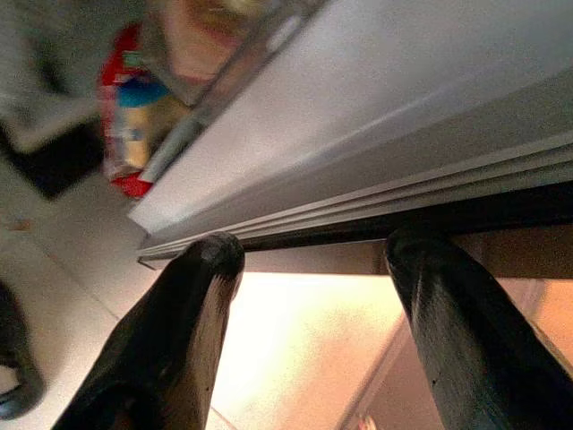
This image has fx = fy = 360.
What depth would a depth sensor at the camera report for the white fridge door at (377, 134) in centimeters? 13.7 centimetres.
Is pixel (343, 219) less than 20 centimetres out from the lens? Yes.
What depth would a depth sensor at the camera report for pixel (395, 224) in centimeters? 10.8 centimetres.
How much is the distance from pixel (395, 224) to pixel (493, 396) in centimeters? 5.6 centimetres.
